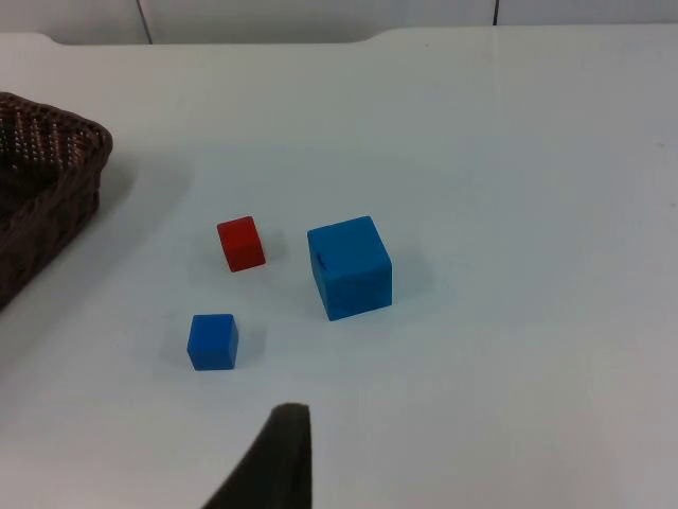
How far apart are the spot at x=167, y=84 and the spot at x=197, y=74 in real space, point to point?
3 cm
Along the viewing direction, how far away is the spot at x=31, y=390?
45 cm
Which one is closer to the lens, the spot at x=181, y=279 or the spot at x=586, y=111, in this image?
the spot at x=181, y=279
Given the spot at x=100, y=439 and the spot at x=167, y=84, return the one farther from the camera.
the spot at x=167, y=84
